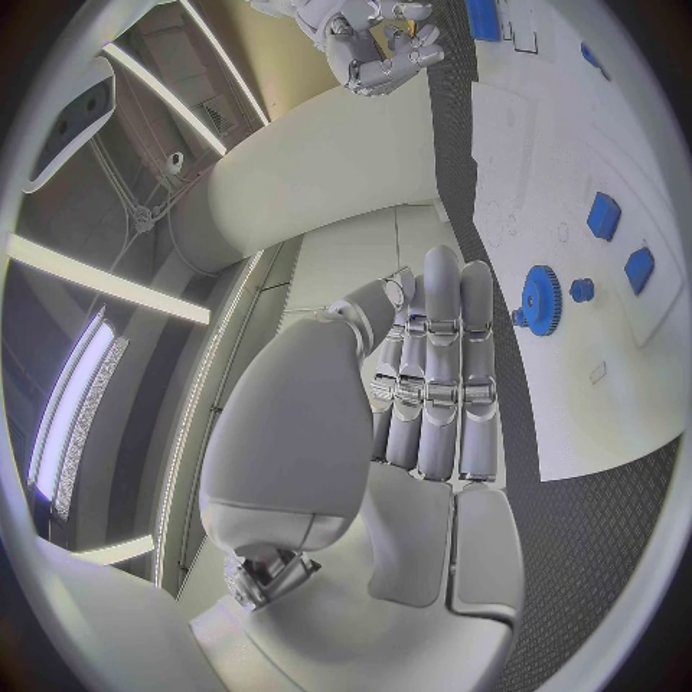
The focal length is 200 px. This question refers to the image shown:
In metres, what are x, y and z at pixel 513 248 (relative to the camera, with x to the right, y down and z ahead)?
(0.224, -0.109, 0.200)

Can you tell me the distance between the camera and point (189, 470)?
1174 millimetres

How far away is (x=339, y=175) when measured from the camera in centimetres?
90.8

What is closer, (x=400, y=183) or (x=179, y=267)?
(x=400, y=183)

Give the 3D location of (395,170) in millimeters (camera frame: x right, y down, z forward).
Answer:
(238, -741, 850)

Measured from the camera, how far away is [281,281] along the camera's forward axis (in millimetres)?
1730

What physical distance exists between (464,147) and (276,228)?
3.983ft

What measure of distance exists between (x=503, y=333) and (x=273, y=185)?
126.1cm

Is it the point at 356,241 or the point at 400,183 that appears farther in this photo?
the point at 356,241

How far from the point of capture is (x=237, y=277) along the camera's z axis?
1.44 metres

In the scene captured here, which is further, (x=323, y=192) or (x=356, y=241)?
(x=356, y=241)

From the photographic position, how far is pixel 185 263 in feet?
4.42

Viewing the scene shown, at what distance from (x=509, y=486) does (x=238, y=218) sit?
167.5 centimetres

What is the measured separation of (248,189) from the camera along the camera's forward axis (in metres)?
0.99

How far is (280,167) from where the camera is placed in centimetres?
90.2

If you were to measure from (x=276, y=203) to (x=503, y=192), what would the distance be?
1232mm

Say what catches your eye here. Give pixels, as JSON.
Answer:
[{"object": "gear", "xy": [539, 299]}]

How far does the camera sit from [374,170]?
86.9 cm
